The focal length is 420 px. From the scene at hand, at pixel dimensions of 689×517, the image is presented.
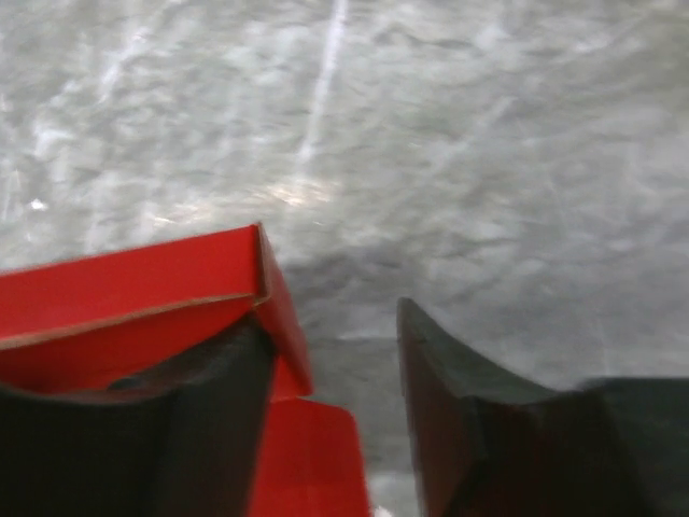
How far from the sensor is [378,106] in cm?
19.5

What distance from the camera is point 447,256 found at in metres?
0.196

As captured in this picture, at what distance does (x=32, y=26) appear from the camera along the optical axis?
21.8 centimetres

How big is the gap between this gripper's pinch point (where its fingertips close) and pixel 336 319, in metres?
0.058

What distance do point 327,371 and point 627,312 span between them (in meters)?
0.139

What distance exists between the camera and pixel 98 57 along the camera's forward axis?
21.4 cm

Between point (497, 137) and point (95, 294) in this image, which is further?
point (497, 137)

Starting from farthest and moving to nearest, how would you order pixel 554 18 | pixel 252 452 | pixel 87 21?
pixel 87 21 > pixel 554 18 > pixel 252 452

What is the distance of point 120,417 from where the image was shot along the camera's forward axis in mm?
48

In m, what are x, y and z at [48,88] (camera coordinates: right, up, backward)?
(-0.159, 0.088, -0.220)

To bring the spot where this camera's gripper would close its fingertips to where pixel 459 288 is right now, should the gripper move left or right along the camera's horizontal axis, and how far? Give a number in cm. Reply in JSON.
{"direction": "right", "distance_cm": 5.5}

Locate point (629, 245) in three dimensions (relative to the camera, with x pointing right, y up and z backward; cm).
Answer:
(12.1, 0.5, -18.4)

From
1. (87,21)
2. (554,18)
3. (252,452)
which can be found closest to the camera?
(252,452)

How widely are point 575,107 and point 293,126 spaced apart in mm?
127

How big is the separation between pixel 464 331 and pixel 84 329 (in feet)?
0.497

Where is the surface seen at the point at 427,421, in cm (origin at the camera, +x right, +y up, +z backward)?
(1.5, -3.3, -8.4)

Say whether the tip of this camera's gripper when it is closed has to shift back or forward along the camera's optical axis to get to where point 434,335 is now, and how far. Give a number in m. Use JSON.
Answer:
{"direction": "back", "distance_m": 0.044}

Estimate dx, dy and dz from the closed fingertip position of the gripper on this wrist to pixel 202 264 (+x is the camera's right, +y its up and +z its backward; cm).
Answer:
(-3.3, 1.6, 4.0)

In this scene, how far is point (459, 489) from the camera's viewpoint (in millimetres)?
66

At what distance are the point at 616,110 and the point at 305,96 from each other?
0.138 m

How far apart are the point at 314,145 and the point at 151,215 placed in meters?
0.092

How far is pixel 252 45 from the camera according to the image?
0.662 ft

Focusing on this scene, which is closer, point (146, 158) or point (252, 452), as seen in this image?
point (252, 452)

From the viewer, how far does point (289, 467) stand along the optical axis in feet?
0.493

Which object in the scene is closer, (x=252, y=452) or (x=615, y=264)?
(x=252, y=452)

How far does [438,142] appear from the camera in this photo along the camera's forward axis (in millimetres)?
192

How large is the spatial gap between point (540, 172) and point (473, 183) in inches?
1.17
